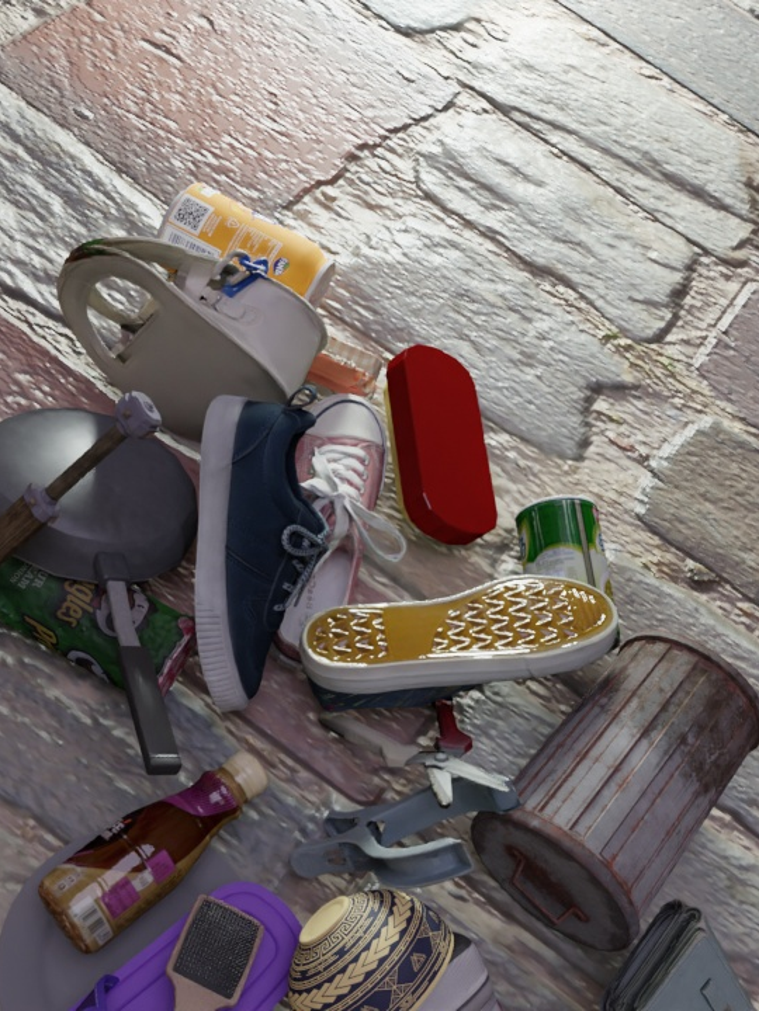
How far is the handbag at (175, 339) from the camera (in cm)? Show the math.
Edges: (71, 251), (286, 402)
Actual size parallel to the image plane ≈ 20.1 cm
Size in the image = √((286 − 71)² + (402 − 251)²) = 263 px
Focal length ≈ 1290 px
Distance = focal length × actual size ÷ size in the image = 1290 × 20.1 ÷ 263 = 98.6 cm
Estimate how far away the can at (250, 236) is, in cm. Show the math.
Edges: (169, 207), (330, 276)
Actual size parallel to the image plane ≈ 15.0 cm
Size in the image = √((330 − 169)² + (276 − 207)²) = 175 px
Distance = focal length × actual size ÷ size in the image = 1290 × 15.0 ÷ 175 = 110.6 cm
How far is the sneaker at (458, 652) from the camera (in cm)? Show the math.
Edges: (303, 670), (618, 614)
Actual size parallel to the image plane ≈ 23.3 cm
Size in the image = √((618 − 303)² + (670 − 614)²) = 320 px
Distance = focal length × actual size ÷ size in the image = 1290 × 23.3 ÷ 320 = 93.9 cm
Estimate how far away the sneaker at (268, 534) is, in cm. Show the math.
Edges: (258, 400), (243, 709)
Actual size parallel to the image plane ≈ 22.0 cm
Size in the image = √((258 − 243)² + (709 − 400)²) = 309 px
Distance = focal length × actual size ÷ size in the image = 1290 × 22.0 ÷ 309 = 91.8 cm
